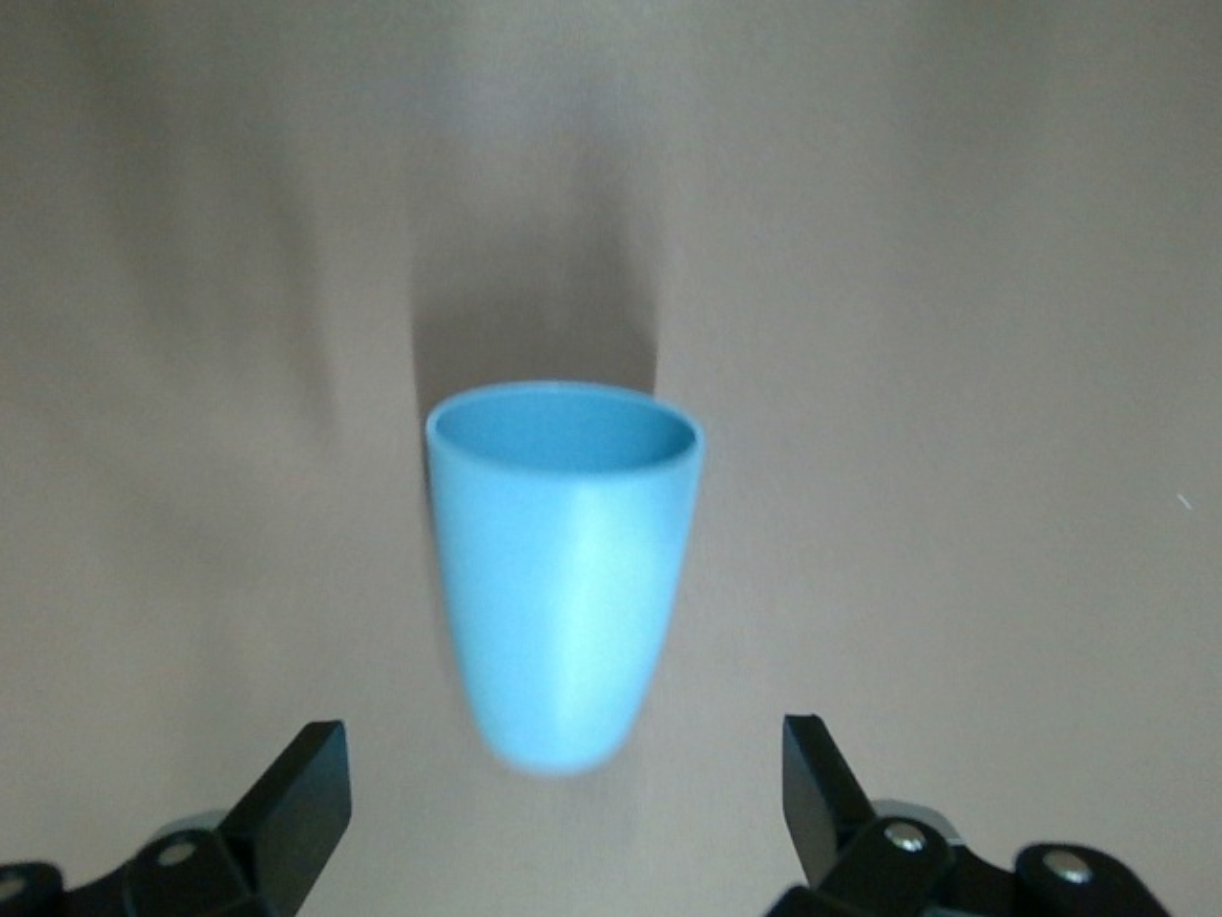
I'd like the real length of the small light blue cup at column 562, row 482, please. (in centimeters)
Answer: 12.8
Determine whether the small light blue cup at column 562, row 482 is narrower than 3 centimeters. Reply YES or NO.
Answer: NO.
